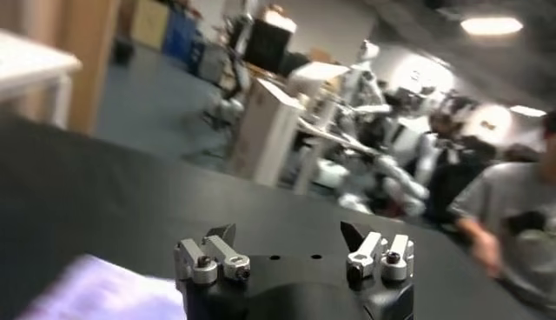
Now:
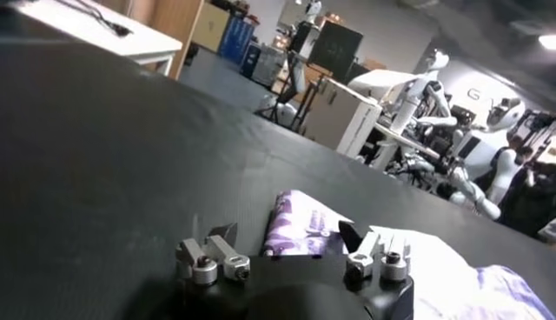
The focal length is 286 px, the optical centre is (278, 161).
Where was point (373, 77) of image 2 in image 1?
[308, 71]
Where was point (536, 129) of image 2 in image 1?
[454, 110]
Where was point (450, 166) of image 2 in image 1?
[377, 156]
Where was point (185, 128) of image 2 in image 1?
[3, 188]
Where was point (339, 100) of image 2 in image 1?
[265, 101]
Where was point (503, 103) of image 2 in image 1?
[422, 91]
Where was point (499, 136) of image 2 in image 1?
[421, 122]
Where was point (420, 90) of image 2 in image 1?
[355, 81]
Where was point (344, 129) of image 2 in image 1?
[268, 131]
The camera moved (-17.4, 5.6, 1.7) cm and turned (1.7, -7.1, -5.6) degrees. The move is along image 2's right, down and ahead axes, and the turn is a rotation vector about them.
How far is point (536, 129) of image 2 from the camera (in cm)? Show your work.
Same point in image 1: (454, 110)
Lens distortion: small
With the camera's turn undone = (454, 110) rotated by (-1.7, 7.1, 5.6) degrees = (511, 135)
Shift in x = 511 - 536 = -25 px
Pixels from centre = 511 - 278 = 233 px
Depth = (focal length * move right - pixels from centre * move ahead) / shift = (286 * (-17.4) - 233 * 1.7) / (-25) = (-4976.4 - 396.1) / (-25) = -5372.5 / (-25) = 214.9 cm
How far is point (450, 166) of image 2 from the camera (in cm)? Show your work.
Same point in image 1: (377, 156)
Lens distortion: small
With the camera's turn undone = (377, 156) rotated by (-1.7, 7.1, 5.6) degrees = (418, 176)
Shift in x = 418 - 450 = -32 px
Pixels from centre = 418 - 278 = 140 px
Depth = (focal length * move right - pixels from centre * move ahead) / shift = (286 * (-17.4) - 140 * 1.7) / (-32) = (-4976.4 - 238) / (-32) = -5214.4 / (-32) = 162.9 cm
